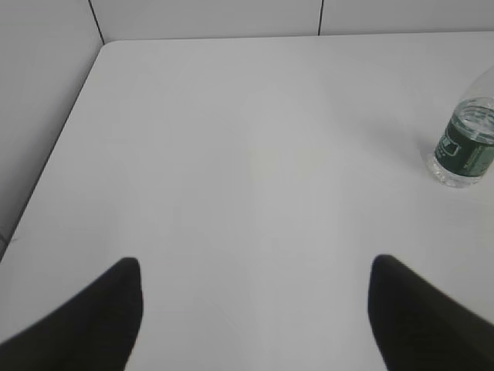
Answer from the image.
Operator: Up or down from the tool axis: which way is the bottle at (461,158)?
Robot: down
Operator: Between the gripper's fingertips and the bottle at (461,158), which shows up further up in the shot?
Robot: the bottle at (461,158)
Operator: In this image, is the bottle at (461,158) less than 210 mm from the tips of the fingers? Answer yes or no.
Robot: no
